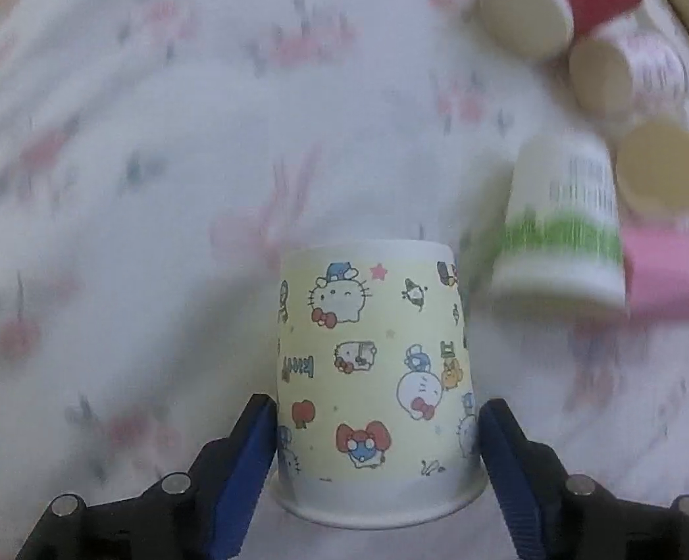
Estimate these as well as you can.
depth to pixel column 320, row 455 ... 93 millimetres
the cartoon cup at column 376, row 368 distance to camera ... 94 millimetres
camera range to pixel column 577, row 399 ... 203 millimetres
camera-to-pixel column 142, row 149 distance ... 154 millimetres
pixel column 602, row 107 z distance from camera ... 202 millimetres
